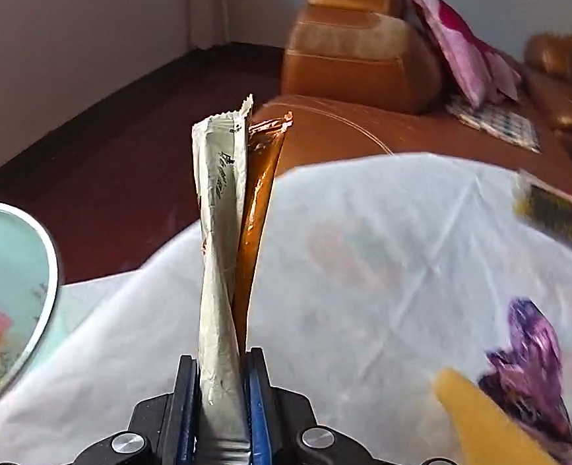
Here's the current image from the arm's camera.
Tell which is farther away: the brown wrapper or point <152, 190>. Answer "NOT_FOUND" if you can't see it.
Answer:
Point <152, 190> lies farther out.
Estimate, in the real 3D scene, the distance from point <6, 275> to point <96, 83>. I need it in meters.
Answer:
Close to 1.575 m.
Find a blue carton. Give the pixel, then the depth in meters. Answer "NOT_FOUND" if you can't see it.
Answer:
NOT_FOUND
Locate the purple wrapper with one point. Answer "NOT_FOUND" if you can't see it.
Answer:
<531, 365>
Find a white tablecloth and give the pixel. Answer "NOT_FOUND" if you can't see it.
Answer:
<386, 252>
